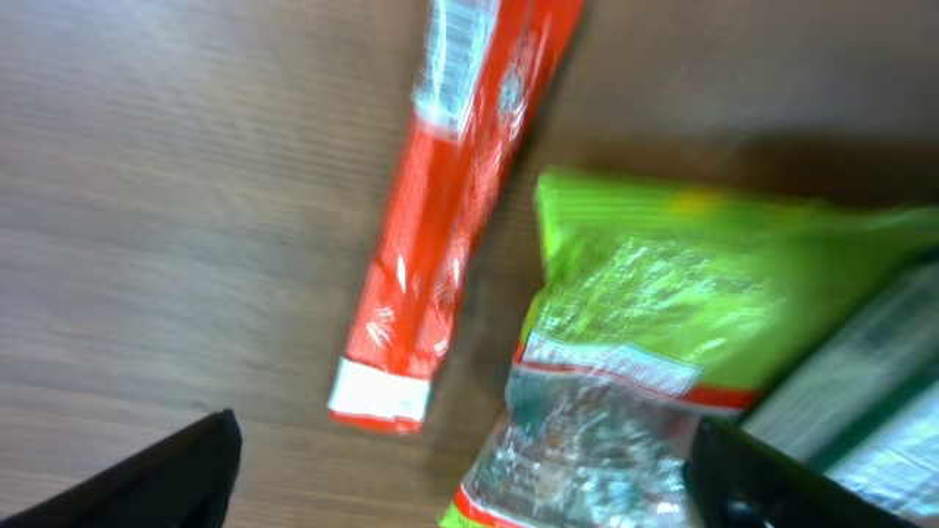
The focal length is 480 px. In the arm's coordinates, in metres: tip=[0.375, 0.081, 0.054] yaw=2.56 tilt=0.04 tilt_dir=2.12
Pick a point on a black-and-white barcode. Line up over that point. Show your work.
Black-and-white barcode: at (445, 85)
Spot straight below the gripper: (458, 298)
Error right in the image ≈ -0.003 m
Error up in the image ≈ 0.061 m
Image right, in the arm's axes = (cos(yaw), sin(yaw)) = (cos(2.56), sin(2.56)) = (-0.836, 0.549)
Image up, in the arm's axes = (-sin(yaw), cos(yaw)) = (-0.549, -0.836)
Move = error right × image right + error up × image up = -0.003 × (-0.836, 0.549) + 0.061 × (-0.549, -0.836) = (-0.031, -0.053) m
Target = tip + move = (0.375, 0.081) + (-0.031, -0.053) = (0.344, 0.028) m
Length of the move = √((-0.031)² + (-0.053)²) = 0.061 m
Already lined up (within 0.02 m)? 0.061 ≥ 0.02, so no
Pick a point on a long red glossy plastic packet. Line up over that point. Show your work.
Long red glossy plastic packet: at (496, 41)
Spot straight below the gripper: (458, 298)
Error right in the image ≈ 0.009 m
Error up in the image ≈ 0.072 m
Image right, in the arm's axes = (cos(yaw), sin(yaw)) = (cos(2.56), sin(2.56)) = (-0.836, 0.549)
Image up, in the arm's axes = (-sin(yaw), cos(yaw)) = (-0.549, -0.836)
Move = error right × image right + error up × image up = 0.009 × (-0.836, 0.549) + 0.072 × (-0.549, -0.836) = (-0.047, -0.055) m
Target = tip + move = (0.375, 0.081) + (-0.047, -0.055) = (0.328, 0.026) m
Length of the move = √((-0.047)² + (-0.055)²) = 0.072 m
Already lined up (within 0.02 m)? 0.072 ≥ 0.02, so no
